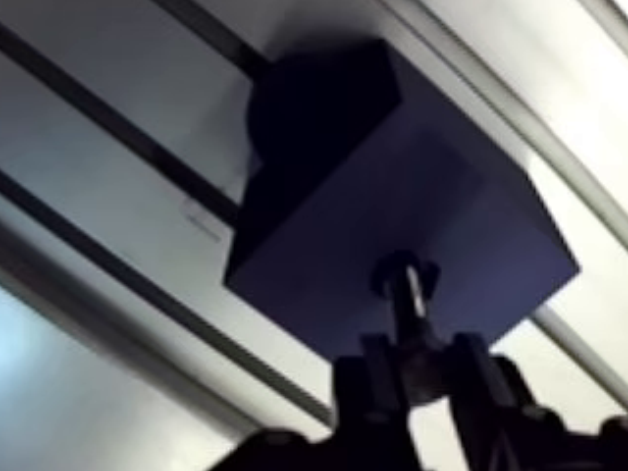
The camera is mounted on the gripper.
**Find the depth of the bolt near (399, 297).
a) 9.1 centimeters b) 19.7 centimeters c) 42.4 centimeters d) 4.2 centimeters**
b

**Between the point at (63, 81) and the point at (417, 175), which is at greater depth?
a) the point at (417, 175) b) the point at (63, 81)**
b

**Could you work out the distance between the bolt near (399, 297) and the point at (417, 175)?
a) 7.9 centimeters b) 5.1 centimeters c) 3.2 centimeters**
c

